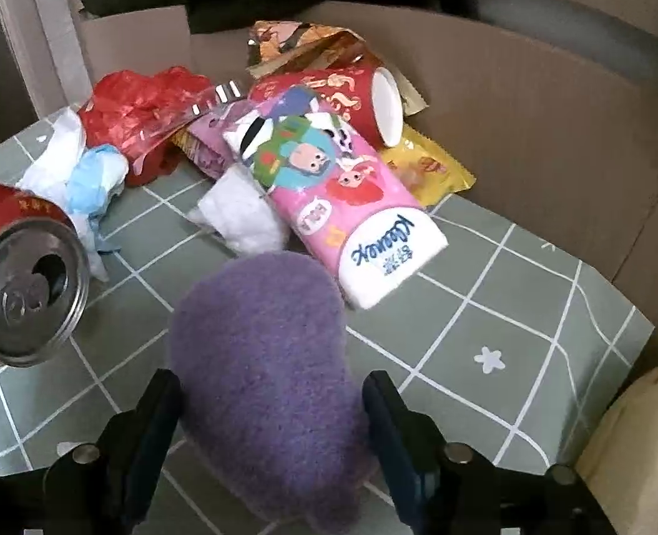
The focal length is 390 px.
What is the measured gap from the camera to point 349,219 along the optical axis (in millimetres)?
164

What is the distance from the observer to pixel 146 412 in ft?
0.28

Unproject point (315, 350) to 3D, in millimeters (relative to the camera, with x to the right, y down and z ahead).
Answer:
(-4, 25, 114)

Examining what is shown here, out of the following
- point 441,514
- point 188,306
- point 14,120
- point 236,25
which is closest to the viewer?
point 441,514

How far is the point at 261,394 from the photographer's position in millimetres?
104

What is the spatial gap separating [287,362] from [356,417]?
0.03 m

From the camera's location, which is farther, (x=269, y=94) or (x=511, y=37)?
(x=269, y=94)

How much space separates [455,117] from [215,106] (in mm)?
155

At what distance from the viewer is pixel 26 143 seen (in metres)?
0.33

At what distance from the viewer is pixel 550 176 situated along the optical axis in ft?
0.64

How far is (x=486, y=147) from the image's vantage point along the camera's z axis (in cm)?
21.5

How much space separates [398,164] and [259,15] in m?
0.17

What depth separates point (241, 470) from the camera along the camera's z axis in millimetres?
97

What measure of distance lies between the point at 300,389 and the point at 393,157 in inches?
6.38

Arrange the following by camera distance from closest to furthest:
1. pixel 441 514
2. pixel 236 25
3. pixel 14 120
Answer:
1. pixel 441 514
2. pixel 236 25
3. pixel 14 120

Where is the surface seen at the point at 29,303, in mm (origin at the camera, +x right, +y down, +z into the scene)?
(-92, 11, 91)

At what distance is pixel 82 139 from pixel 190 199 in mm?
84

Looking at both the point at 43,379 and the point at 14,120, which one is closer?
the point at 43,379

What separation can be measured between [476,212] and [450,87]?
0.08 m

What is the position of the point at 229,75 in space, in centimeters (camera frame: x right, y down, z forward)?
(-9.4, -19.4, 34.2)

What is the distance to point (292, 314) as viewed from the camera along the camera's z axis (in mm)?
121

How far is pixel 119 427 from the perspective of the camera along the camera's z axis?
78mm

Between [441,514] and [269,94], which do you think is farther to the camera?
[269,94]
